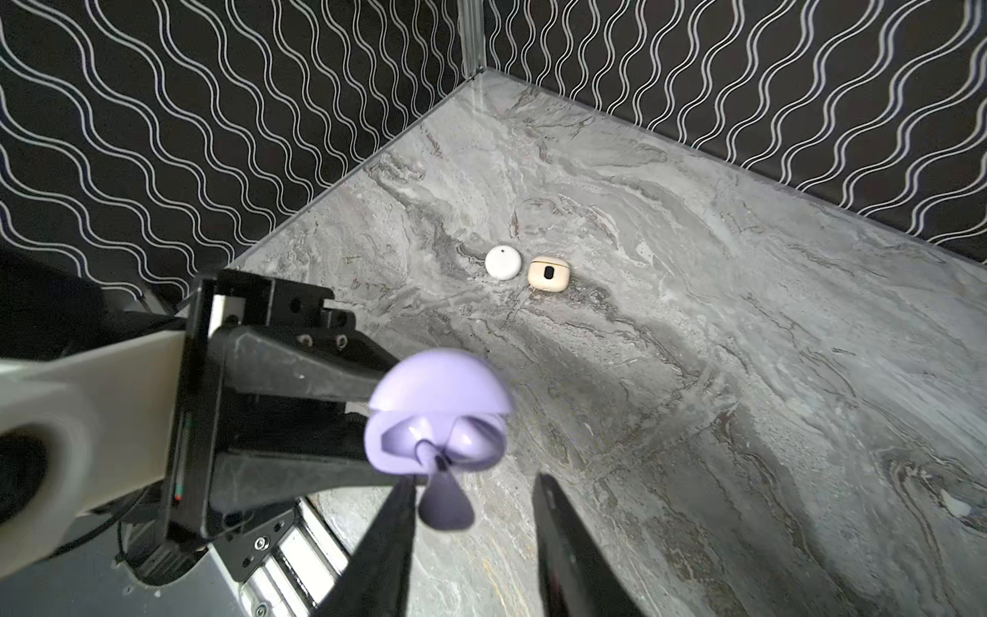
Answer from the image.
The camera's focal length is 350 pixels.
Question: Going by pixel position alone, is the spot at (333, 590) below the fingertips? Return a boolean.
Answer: True.

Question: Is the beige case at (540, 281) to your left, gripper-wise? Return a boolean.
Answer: False

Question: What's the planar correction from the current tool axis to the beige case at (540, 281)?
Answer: It's 3.5 inches to the right and 3.7 inches down in the gripper's frame.

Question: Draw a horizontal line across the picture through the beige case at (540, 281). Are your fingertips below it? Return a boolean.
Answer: True.

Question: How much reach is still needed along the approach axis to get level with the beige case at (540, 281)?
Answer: Close to 13.7 inches.

